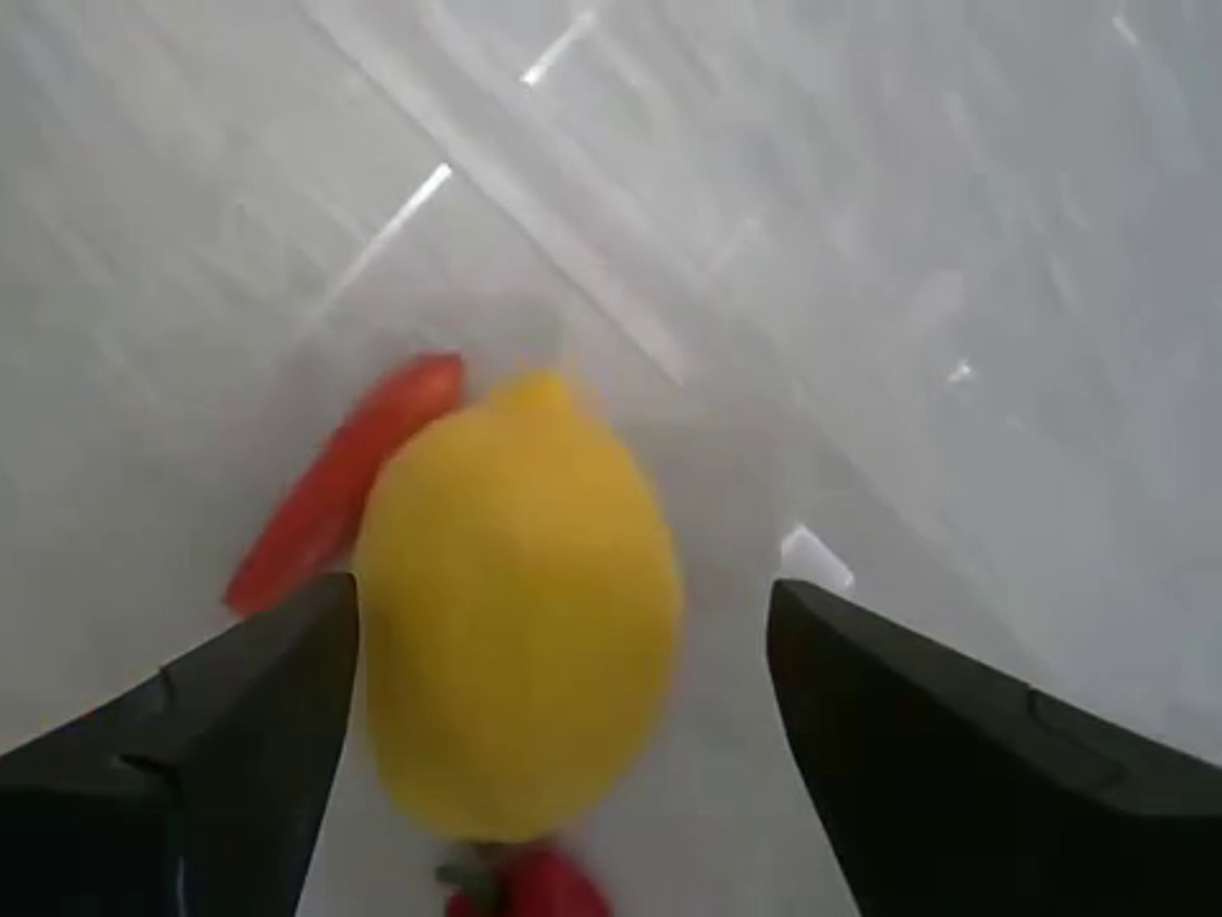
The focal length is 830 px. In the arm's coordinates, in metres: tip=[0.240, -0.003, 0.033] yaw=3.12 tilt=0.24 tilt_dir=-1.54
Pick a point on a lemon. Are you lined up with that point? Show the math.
Lemon: at (515, 599)
Going straight down, the gripper lands at: (570, 602)
Error right in the image ≈ -0.007 m
Error up in the image ≈ 0.002 m
Image right, in the arm's axes = (cos(yaw), sin(yaw)) = (cos(3.12), sin(3.12)) = (-1.000, 0.022)
Image up, in the arm's axes = (-sin(yaw), cos(yaw)) = (-0.022, -1.000)
Move = error right × image right + error up × image up = -0.007 × (-1.000, 0.022) + 0.002 × (-0.022, -1.000) = (0.007, -0.002) m
Target = tip + move = (0.240, -0.003) + (0.007, -0.002) = (0.247, -0.005) m
Distance to move = √(0.007² + (-0.002)²) = 0.007 m
Lined up (within 0.02 m)? 0.007 < 0.02, so yes
